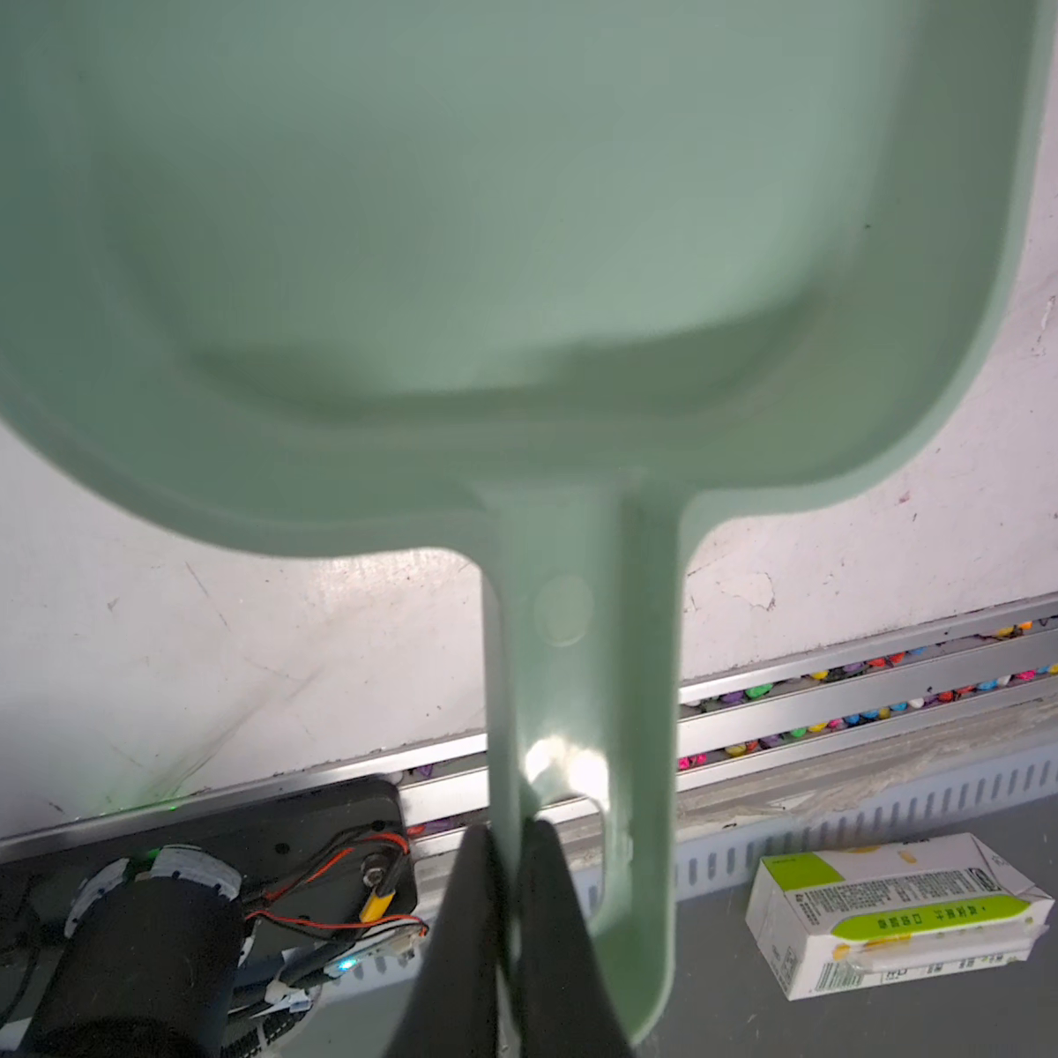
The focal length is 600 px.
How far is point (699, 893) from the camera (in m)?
0.321
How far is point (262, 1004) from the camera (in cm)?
17.4
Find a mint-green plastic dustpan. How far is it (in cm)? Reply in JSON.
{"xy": [718, 185], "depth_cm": 9.9}
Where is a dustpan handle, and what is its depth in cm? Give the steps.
Pixel: (560, 681)
Edges: (489, 762), (673, 762)
Size in the image = 673 - 489 = 184 px
Physical size ≈ 2.7 cm
Distance from the camera = focal length × physical size / size in the image = 600 × 2.7 / 184 = 8.8 cm
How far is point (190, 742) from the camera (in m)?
0.234
